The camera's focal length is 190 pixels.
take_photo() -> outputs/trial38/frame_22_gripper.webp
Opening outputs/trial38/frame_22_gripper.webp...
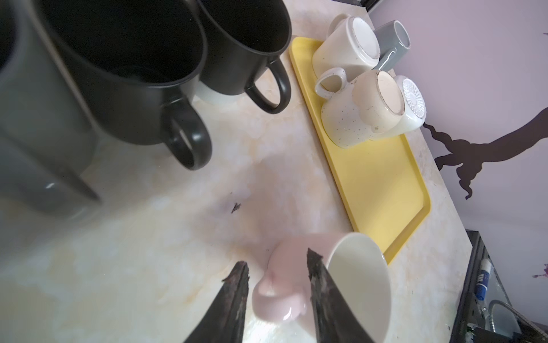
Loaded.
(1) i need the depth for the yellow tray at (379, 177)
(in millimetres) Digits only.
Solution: 372
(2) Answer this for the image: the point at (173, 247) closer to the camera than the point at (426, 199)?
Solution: Yep.
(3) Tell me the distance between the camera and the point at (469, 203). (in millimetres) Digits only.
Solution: 575
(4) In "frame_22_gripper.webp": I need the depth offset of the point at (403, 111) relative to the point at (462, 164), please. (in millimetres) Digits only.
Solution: -281
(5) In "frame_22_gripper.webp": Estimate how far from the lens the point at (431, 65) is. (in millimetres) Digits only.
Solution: 537
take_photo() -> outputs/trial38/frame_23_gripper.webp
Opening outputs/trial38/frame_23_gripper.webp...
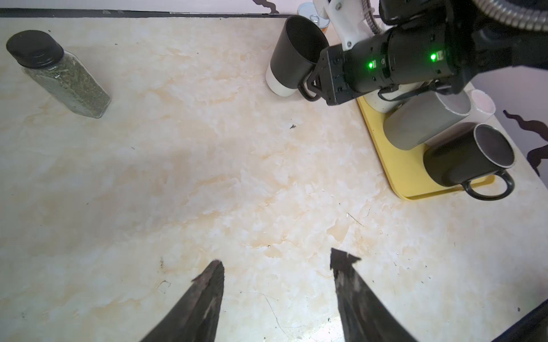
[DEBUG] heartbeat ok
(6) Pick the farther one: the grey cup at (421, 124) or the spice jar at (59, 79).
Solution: grey cup
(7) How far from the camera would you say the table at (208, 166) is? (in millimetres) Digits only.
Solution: 313
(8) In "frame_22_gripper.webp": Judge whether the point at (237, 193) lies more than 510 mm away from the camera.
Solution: Nope.
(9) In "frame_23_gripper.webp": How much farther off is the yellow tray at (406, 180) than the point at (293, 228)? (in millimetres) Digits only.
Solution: 72
